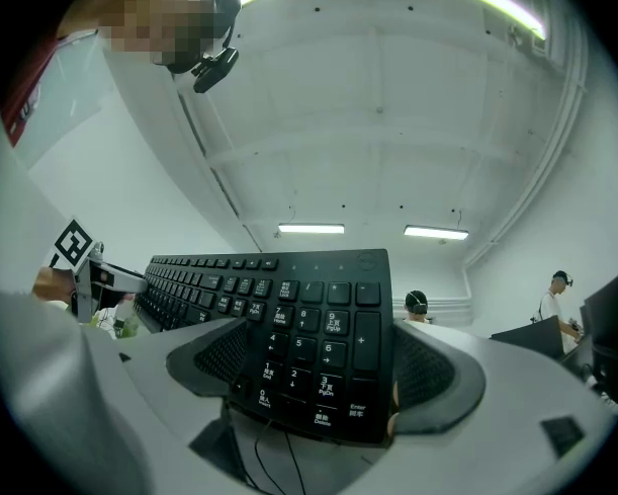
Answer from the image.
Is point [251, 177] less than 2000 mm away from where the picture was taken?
No.

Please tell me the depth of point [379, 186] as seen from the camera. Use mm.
2337 mm.

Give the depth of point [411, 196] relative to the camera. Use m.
2.306 m.

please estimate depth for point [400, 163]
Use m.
1.928 m.

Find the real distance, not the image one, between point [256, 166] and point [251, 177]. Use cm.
29.1 cm.

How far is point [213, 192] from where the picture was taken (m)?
2.730 m.

